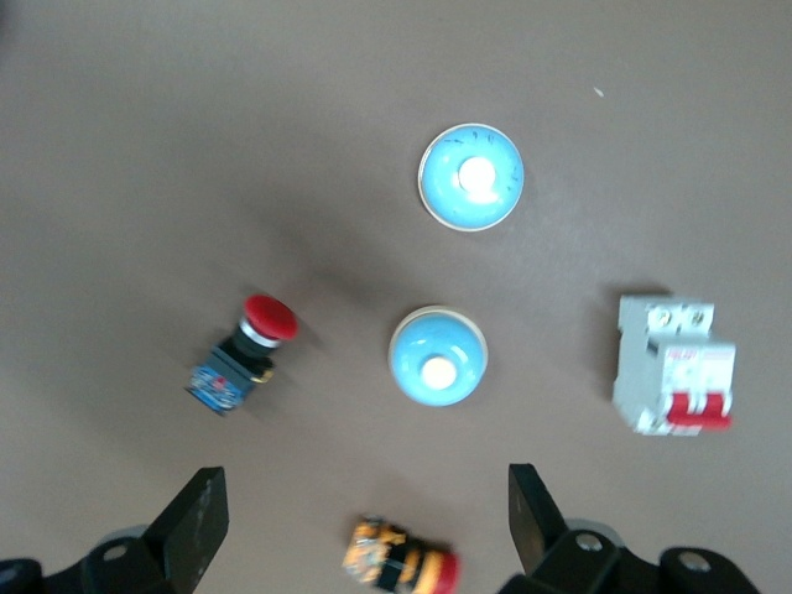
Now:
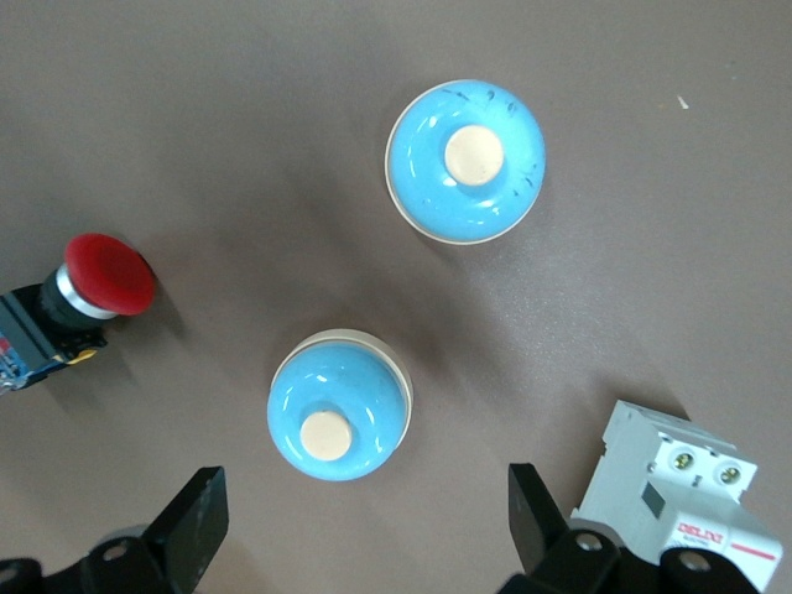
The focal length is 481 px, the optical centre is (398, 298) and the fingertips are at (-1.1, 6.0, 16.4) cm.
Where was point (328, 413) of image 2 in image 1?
[436, 359]
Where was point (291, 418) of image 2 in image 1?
[413, 372]
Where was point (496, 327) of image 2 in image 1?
[523, 274]
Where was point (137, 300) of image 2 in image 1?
[291, 328]
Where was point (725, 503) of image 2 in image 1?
[700, 337]
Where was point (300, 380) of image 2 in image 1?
[410, 346]
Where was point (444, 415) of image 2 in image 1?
[507, 341]
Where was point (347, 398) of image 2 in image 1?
[443, 346]
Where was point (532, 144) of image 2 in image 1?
[510, 155]
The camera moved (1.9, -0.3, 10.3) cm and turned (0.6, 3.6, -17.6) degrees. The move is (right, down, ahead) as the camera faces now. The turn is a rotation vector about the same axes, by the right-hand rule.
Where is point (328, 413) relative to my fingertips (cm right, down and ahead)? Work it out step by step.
Match in image 1: (436, 359)
Lens distortion: small
Without the rotation = (436, 359) rotated by (-0.6, -3.6, 17.6) degrees = (385, 368)
Disparity in x = 385 - 328 = 57 px
Pixels from centre = 385 - 398 = -13 px
Depth = (focal length * move right - pixels from centre * move ahead) / disparity = (481 * 1.9 - (-13) * 10.3) / 57 = (913.9 - (-133.9)) / 57 = 1047.8 / 57 = 18.4 cm
Right of the camera = (x - centre x) * depth / focal length = (328 - 398) * 18.4 / 481 = -2.7 cm
Down from the camera = (y - centre y) * depth / focal length = (413 - 298) * 18.4 / 481 = 4.4 cm
Offset = (right, down, depth) - fingertips = (-2.7, 4.4, 18.4) - (-1.1, 6.0, 16.4) = (-1.6, -1.6, 2.0) cm
Between the fingers? no
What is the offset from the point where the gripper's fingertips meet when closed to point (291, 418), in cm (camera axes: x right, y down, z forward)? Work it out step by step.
Match in image 1: (413, 372)
Lens distortion: small
Without the rotation = (413, 372) rotated by (-0.6, -3.6, 17.6) degrees = (359, 374)
Disparity in x = 359 - 291 = 68 px
Pixels from centre = 359 - 398 = -39 px
Depth = (focal length * move right - pixels from centre * move ahead) / disparity = (481 * 1.9 - (-39) * 10.3) / 68 = (913.9 - (-401.7)) / 68 = 1315.6 / 68 = 19.3 cm
Right of the camera = (x - centre x) * depth / focal length = (291 - 398) * 19.3 / 481 = -4.3 cm
Down from the camera = (y - centre y) * depth / focal length = (418 - 298) * 19.3 / 481 = 4.8 cm
Offset = (right, down, depth) - fingertips = (-4.3, 4.8, 19.3) - (-1.1, 6.0, 16.4) = (-3.2, -1.2, 2.9) cm
Between the fingers? no
